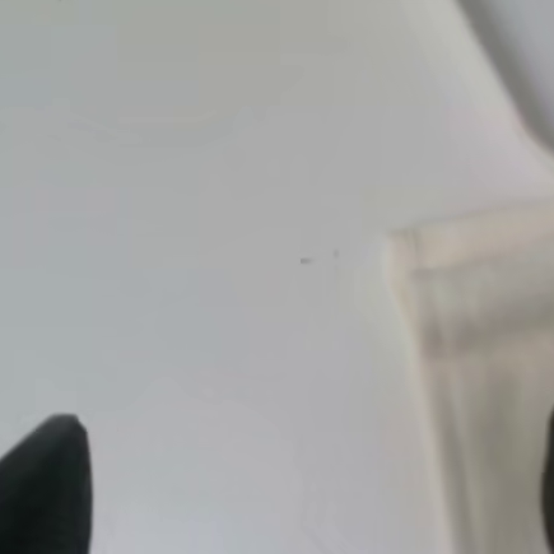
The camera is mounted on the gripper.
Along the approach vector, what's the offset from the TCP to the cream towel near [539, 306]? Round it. The axial distance from the jaws to the cream towel is 3 inches.
